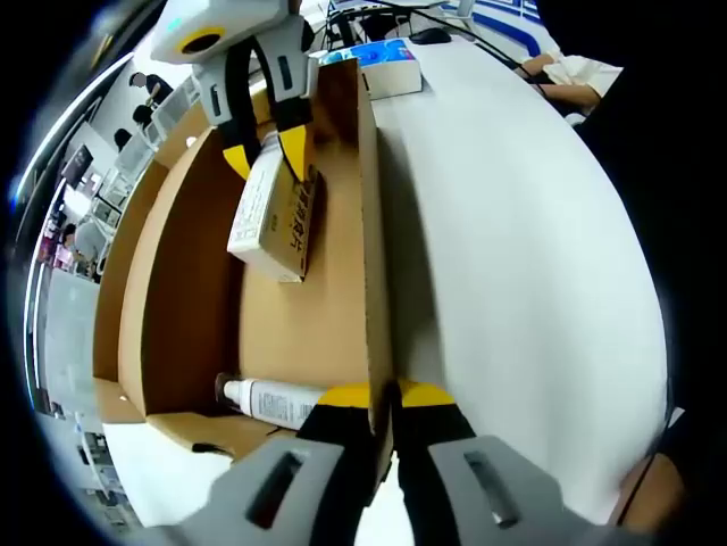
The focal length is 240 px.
Along the camera's viewing axis, the surface at (304, 391) is 13.2 cm out.
Comparing the surface at (451, 267) with the surface at (386, 425), the object at greater depth is the surface at (451, 267).
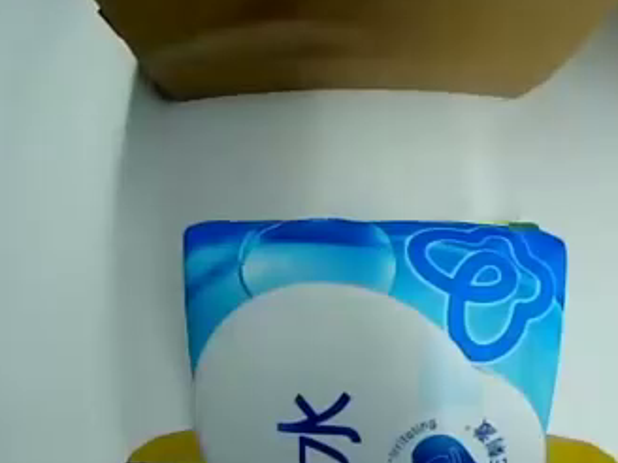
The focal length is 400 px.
Along the camera's viewing axis, the surface at (443, 238) is 7.3 cm out.
Comparing the surface at (419, 27) with the surface at (583, 298), the object at greater depth is the surface at (583, 298).
